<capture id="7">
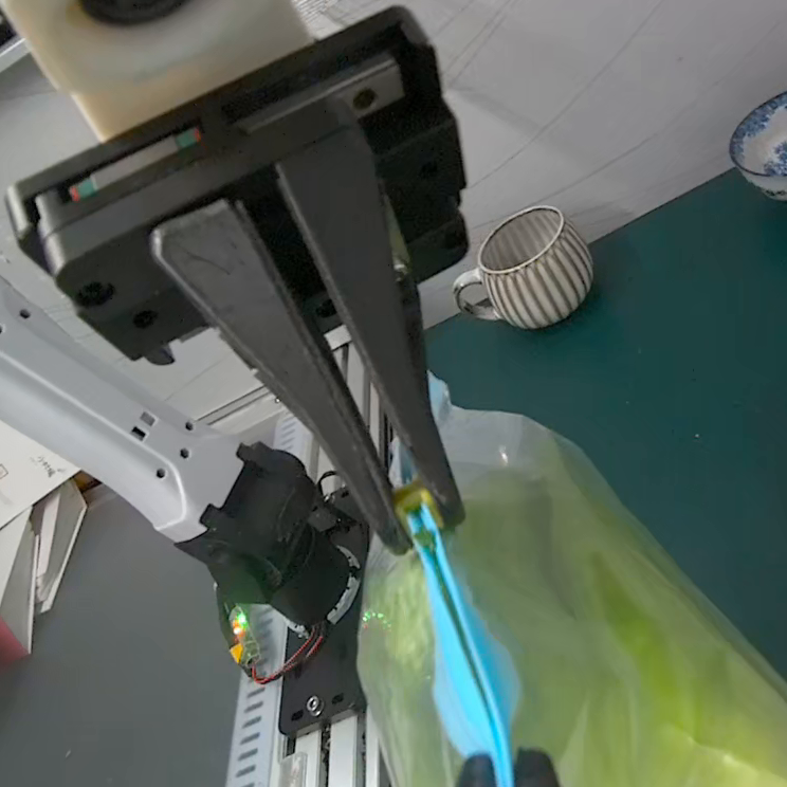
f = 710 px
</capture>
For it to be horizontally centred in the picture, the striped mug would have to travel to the left.
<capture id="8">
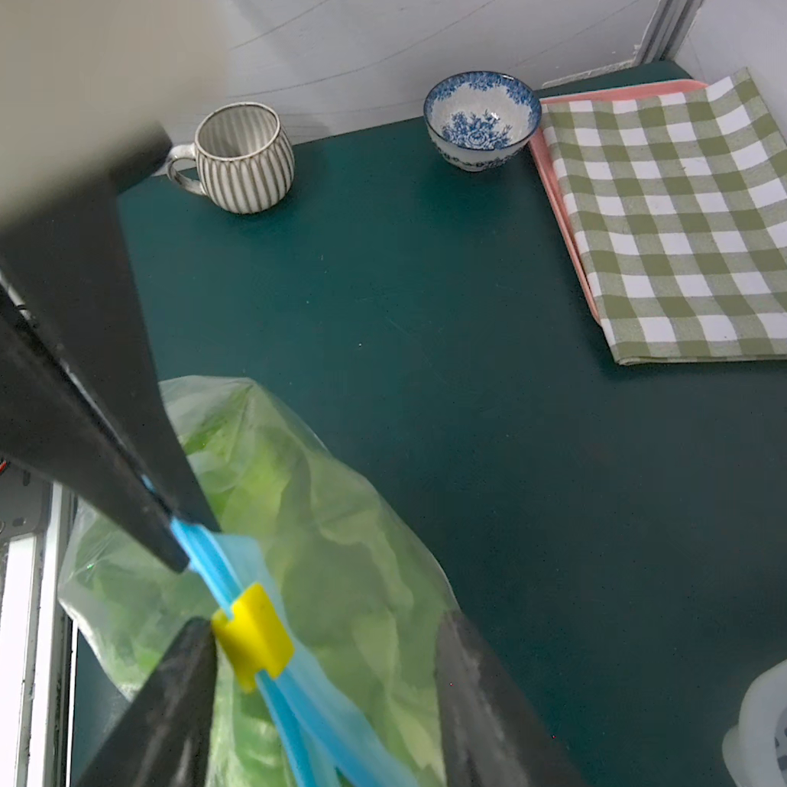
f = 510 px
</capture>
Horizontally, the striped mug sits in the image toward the left.
